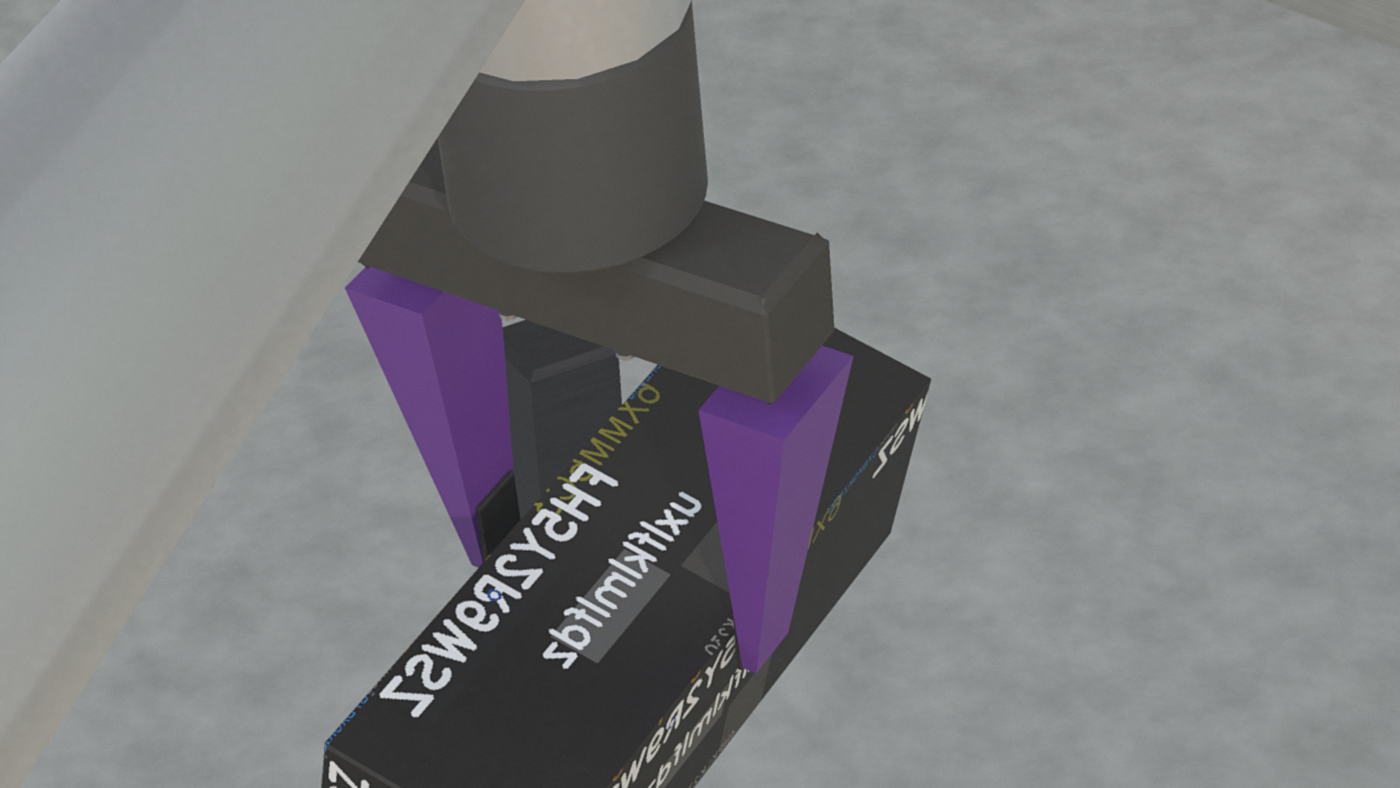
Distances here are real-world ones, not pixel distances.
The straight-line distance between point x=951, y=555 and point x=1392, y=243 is 0.64 m.
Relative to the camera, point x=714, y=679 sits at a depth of 0.90 m.
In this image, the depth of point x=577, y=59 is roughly 0.77 m.
